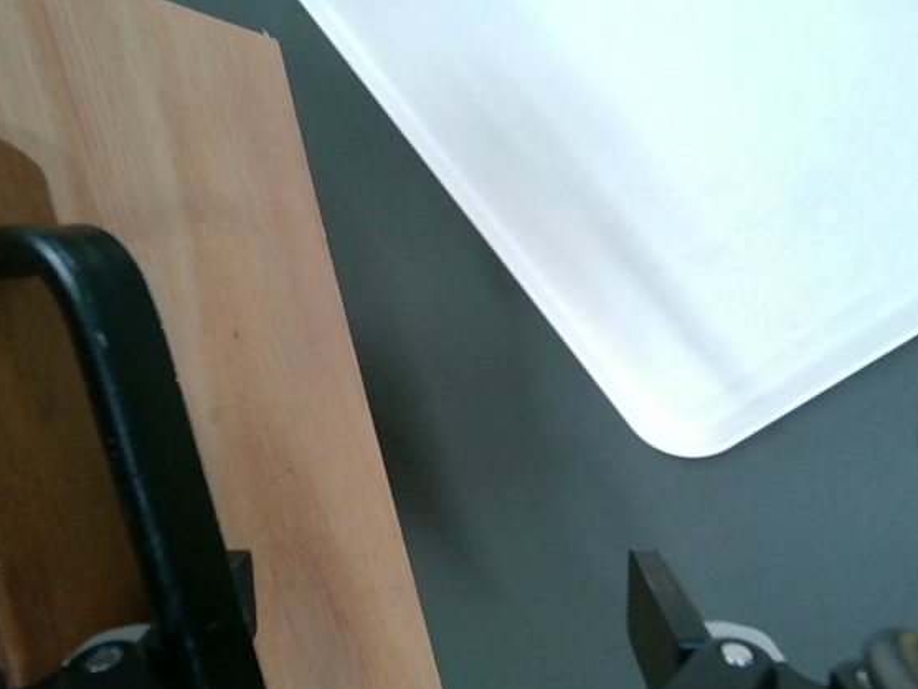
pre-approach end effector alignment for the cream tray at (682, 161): Right by 11 centimeters and up by 12 centimeters.
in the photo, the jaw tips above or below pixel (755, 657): Above.
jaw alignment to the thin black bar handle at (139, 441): Left by 4 centimeters and up by 4 centimeters.
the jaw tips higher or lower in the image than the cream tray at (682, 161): Lower.
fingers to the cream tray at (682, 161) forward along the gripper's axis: 17 centimeters.
